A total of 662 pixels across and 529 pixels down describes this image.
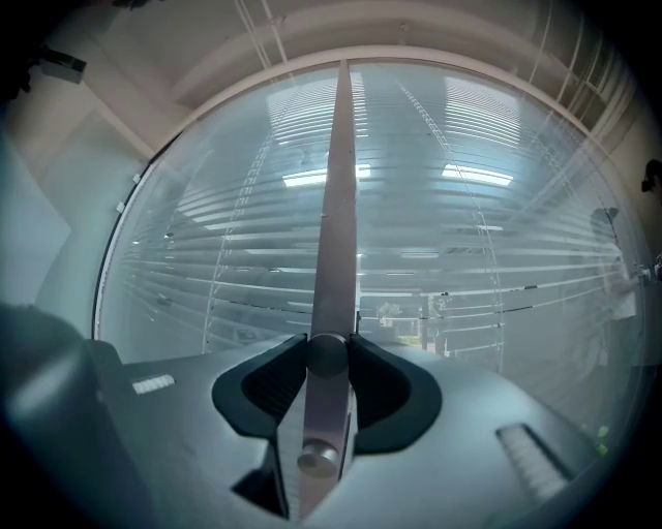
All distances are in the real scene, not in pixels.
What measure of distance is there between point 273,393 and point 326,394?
1.89 inches

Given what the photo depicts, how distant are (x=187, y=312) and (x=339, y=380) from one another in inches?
9.61

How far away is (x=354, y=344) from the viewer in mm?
91

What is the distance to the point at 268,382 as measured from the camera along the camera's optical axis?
0.200 feet

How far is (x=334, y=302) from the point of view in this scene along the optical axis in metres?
0.105

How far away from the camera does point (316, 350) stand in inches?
3.82

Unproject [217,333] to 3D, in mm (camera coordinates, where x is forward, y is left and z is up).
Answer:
(172, 149, -98)

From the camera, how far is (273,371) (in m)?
0.065

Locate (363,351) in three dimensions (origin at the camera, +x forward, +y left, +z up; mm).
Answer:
(81, -20, -53)

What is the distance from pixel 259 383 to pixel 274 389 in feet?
0.049

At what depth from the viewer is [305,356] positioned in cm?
9.6

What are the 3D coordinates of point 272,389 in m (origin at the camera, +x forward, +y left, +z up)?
(0.064, 0.029, -0.066)

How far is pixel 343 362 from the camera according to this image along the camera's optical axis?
0.312ft

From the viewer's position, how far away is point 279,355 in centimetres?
7.2

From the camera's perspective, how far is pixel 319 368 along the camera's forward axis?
3.74 inches

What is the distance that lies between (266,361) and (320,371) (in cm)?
4.9
